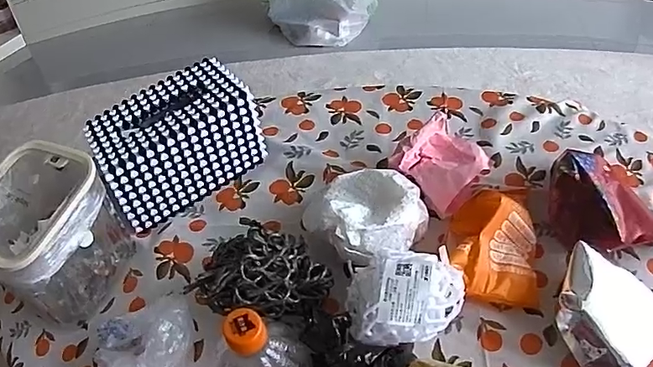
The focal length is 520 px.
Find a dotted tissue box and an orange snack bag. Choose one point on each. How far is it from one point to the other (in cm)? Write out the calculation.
Dotted tissue box: at (177, 142), depth: about 51.4 cm
Orange snack bag: at (496, 247), depth: about 48.1 cm
Gap in the image plane: about 34.7 cm
Depth gap = 51.4 - 48.1 = 3.3 cm
Distance = sqrt(gap in the image plane^2 + depth gap^2) = sqrt(34.7^2 + 3.3^2) = 34.9 cm
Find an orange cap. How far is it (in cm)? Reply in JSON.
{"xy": [245, 329], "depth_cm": 35.5}
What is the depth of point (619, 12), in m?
1.635
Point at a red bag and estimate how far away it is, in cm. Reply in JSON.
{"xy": [601, 201], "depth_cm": 47.1}
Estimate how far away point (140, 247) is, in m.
0.536
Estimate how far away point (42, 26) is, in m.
1.738
